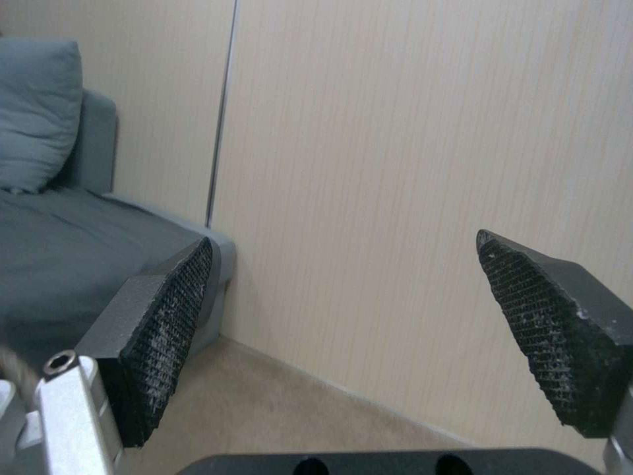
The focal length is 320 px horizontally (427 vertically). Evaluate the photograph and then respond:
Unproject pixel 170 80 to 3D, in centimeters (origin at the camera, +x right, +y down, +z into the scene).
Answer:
(-49.9, -40.4, 108.4)

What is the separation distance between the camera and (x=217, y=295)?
105.0 cm

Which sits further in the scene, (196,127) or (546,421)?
(196,127)

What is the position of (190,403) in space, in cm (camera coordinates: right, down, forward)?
(-31.9, 30.6, 80.7)

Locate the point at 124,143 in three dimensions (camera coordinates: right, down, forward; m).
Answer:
(-0.707, -0.266, 1.174)

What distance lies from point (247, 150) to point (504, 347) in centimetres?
85.0

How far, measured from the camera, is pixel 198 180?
1098mm

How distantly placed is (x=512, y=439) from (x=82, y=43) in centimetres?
172.1

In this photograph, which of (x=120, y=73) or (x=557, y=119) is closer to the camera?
(x=557, y=119)

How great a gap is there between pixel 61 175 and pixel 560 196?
1.470 meters

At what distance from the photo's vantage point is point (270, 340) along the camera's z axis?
3.554 ft

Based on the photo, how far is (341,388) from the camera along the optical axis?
1028mm

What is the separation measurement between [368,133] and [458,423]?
26.39 inches

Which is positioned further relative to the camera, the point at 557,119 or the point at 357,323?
the point at 357,323

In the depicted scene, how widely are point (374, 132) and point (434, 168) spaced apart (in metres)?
0.176

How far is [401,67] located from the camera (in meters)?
0.860

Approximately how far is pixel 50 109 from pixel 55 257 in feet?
2.075

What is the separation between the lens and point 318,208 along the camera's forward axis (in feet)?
3.206

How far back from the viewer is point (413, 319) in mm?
926

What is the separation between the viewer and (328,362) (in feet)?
3.380

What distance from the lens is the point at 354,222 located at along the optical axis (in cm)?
94.5
